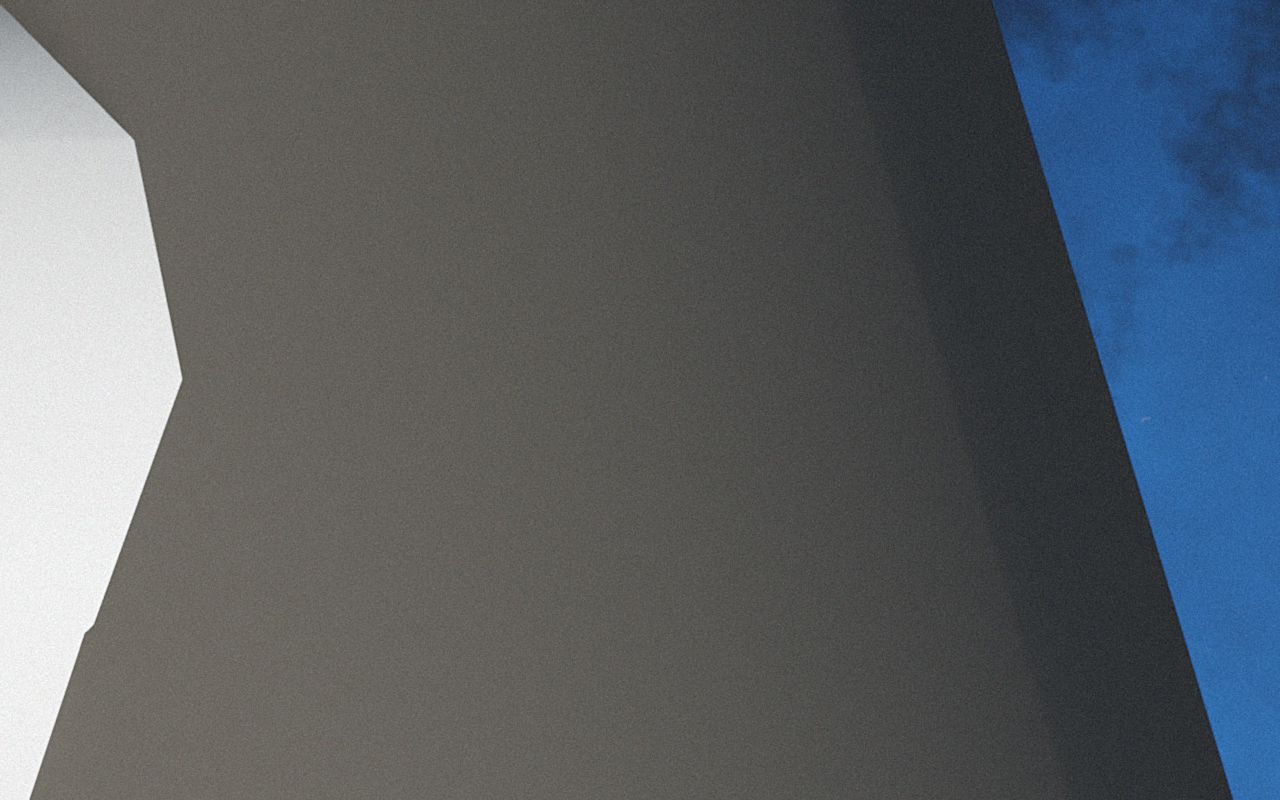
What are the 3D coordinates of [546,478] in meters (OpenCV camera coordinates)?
(-0.007, 0.006, 0.186)

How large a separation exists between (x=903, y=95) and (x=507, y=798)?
6.5cm

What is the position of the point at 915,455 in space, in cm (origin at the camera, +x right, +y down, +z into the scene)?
(2.1, 0.4, 19.5)

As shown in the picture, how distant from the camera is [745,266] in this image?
0.19 metres

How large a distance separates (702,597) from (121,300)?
0.05m

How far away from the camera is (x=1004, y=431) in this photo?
202 mm

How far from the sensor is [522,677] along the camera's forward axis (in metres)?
0.18

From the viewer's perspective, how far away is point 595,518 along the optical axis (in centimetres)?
18.6

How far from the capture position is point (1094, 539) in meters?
0.21

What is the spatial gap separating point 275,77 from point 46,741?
2.15 inches

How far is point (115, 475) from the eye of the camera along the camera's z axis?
0.634 ft

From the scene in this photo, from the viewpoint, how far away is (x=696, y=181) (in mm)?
194

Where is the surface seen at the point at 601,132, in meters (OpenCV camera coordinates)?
(-0.003, -0.020, 0.192)

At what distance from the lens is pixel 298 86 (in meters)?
0.19

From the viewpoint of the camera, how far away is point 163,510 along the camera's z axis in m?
0.19

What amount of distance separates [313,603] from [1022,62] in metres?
0.48

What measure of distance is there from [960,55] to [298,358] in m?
0.06
